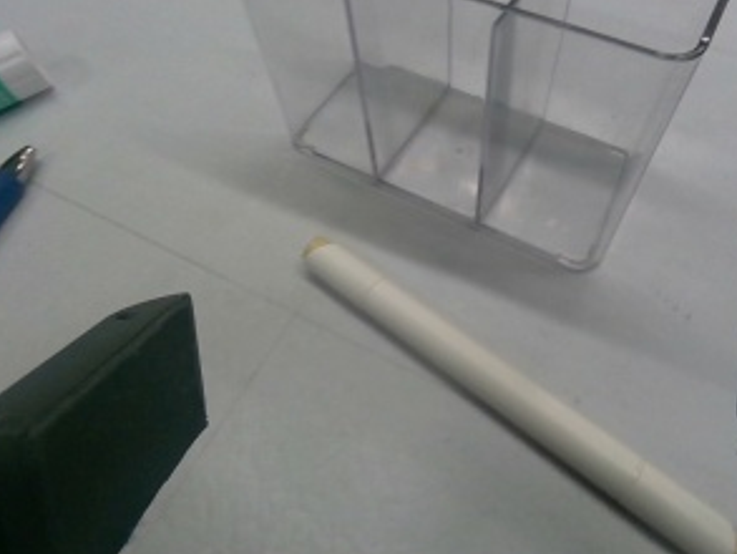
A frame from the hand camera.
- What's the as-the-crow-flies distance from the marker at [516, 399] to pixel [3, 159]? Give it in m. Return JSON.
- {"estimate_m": 0.223}
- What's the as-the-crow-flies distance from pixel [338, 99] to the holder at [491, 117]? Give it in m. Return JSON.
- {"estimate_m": 0.060}
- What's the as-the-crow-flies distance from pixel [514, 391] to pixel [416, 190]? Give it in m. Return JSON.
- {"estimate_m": 0.086}
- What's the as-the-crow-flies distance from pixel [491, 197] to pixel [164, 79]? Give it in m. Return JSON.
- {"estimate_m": 0.158}
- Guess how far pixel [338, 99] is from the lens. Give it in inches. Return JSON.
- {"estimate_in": 7.3}
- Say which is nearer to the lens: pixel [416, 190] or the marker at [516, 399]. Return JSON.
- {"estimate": "marker at [516, 399]"}
